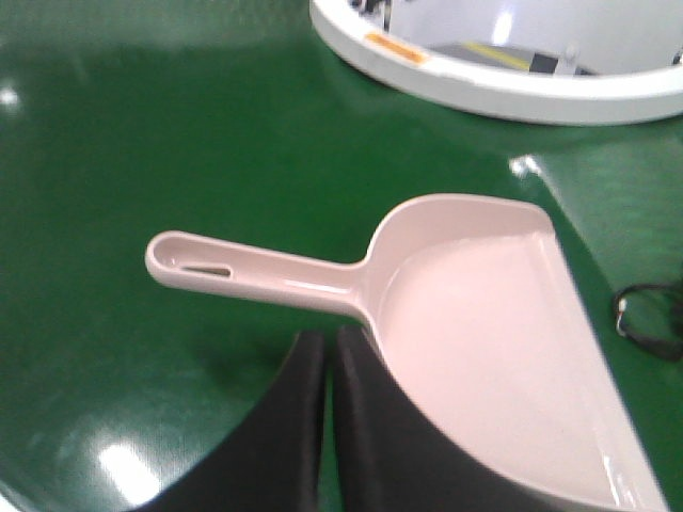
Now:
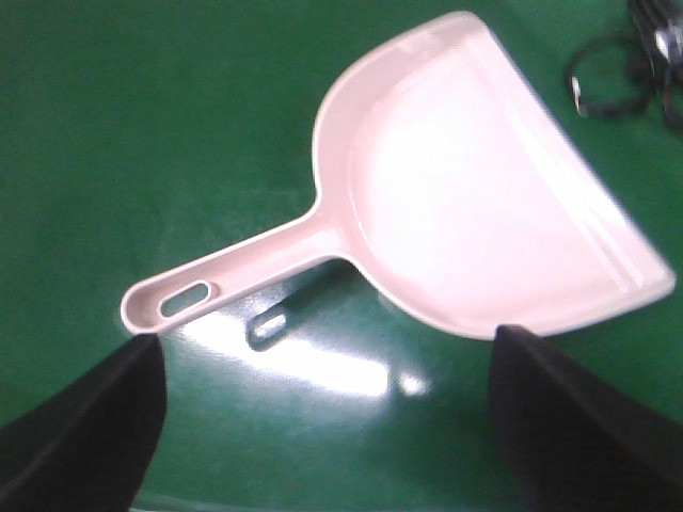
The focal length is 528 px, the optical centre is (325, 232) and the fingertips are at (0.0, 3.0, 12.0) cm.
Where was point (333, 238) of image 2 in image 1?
[356, 298]
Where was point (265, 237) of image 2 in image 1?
[301, 262]
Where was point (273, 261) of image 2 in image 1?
[294, 285]
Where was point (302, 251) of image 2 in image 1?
[325, 292]
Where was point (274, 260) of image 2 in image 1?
[295, 285]
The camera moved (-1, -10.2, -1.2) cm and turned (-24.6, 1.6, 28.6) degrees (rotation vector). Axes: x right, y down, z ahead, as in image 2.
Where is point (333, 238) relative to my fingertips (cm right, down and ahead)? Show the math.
Match in image 1: (356, 298)
Lens distortion: small
Corrected for the turn = (356, 298) rotated by (24.6, -1.6, -28.6) degrees = (314, 55)
Parallax in y = 55 - 238 = -183 px
Pixels from centre = 55 - 232 = -177 px
Depth = (focal length * move down - pixels from centre * move ahead) / parallax = (528 * (-10.2) - (-177) * (-1.2)) / (-183) = (-5385.6 - 212.4) / (-183) = -5598 / (-183) = 30.6 cm
Right of the camera = (x - centre x) * depth / focal length = (333 - 325) * 30.6 / 528 = 0.5 cm
Down from the camera = (y - centre y) * depth / focal length = (238 - 232) * 30.6 / 528 = 0.3 cm
Offset = (right, down, depth) - fingertips = (0.5, 0.3, 30.6) - (0.0, 3.0, 12.0) = (0.5, -2.7, 18.6) cm
Is that point where the fingertips would close? no
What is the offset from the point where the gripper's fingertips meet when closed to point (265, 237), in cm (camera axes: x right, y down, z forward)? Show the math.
Match in image 1: (301, 262)
Lens distortion: small
Corrected for the turn = (301, 262) rotated by (24.6, -1.6, -28.6) degrees = (244, 48)
Parallax in y = 48 - 237 = -189 px
Pixels from centre = 48 - 232 = -184 px
Depth = (focal length * move down - pixels from centre * move ahead) / parallax = (528 * (-10.2) - (-184) * (-1.2)) / (-189) = (-5385.6 - 220.8) / (-189) = -5606.4 / (-189) = 29.7 cm
Right of the camera = (x - centre x) * depth / focal length = (265 - 325) * 29.7 / 528 = -3.4 cm
Down from the camera = (y - centre y) * depth / focal length = (237 - 232) * 29.7 / 528 = 0.3 cm
Offset = (right, down, depth) - fingertips = (-3.4, 0.3, 29.7) - (0.0, 3.0, 12.0) = (-3.4, -2.7, 17.7) cm
Is that point where the fingertips would close? no
